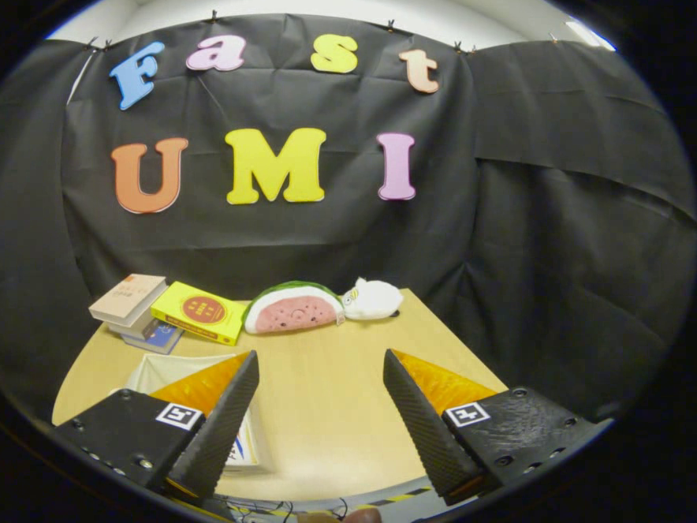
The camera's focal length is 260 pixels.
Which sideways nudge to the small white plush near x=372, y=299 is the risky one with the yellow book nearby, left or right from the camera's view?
Left.
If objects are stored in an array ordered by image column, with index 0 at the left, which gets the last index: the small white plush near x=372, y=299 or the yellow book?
The small white plush.
